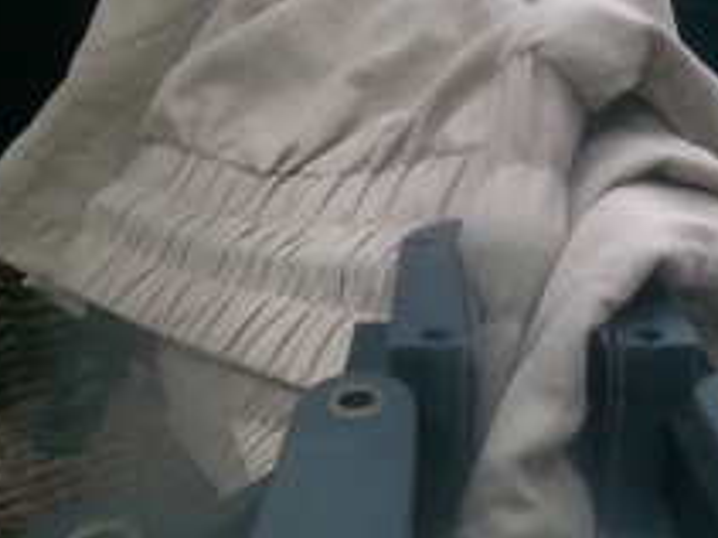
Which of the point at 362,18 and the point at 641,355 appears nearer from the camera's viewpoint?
the point at 641,355

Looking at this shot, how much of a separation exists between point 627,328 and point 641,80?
0.041 metres

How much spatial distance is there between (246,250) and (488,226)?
98 mm

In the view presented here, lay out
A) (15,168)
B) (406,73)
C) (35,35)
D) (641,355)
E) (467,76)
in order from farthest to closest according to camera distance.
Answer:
(35,35) → (15,168) → (406,73) → (467,76) → (641,355)

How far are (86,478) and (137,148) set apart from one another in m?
0.206

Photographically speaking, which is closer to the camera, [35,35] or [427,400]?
[427,400]

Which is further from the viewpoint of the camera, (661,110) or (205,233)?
(205,233)

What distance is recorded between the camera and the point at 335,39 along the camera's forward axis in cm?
20.1

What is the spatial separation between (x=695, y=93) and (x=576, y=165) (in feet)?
0.065

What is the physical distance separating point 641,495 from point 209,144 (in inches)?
6.31

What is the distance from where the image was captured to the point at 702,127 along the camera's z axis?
10.1cm

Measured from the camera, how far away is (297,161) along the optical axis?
18.8 centimetres

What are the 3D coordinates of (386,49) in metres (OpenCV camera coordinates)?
(0.007, -0.057, 0.190)

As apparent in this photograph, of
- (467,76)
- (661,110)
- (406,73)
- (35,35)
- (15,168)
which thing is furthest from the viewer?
(35,35)

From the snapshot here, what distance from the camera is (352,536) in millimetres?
55

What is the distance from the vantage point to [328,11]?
7.99 inches

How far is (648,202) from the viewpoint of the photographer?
0.287ft

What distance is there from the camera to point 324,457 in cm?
6.4

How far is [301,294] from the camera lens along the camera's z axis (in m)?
0.169

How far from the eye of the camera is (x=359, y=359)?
0.085 m

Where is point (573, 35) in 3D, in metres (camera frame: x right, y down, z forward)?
(0.028, -0.030, 0.091)

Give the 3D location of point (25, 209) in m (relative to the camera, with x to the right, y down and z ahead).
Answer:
(-0.101, -0.018, 0.238)
